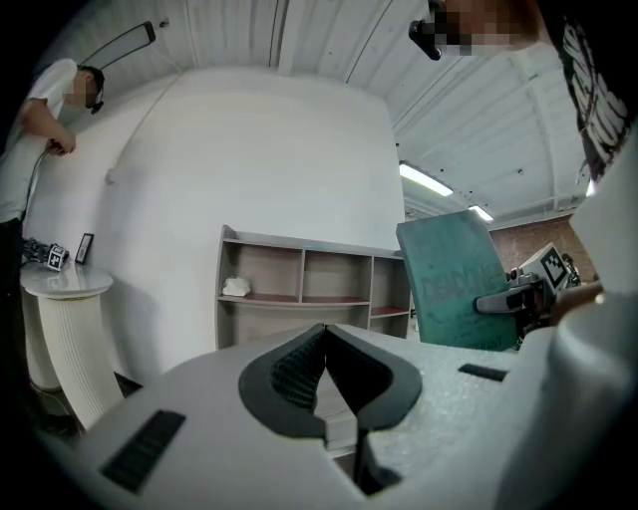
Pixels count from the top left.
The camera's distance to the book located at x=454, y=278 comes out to nineteen centimetres.
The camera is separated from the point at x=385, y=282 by eighty centimetres.
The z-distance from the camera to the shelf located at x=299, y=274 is fifty-nine centimetres.
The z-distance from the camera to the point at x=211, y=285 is fifty-seven centimetres.
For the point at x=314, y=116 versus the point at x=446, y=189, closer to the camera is the point at x=314, y=116.
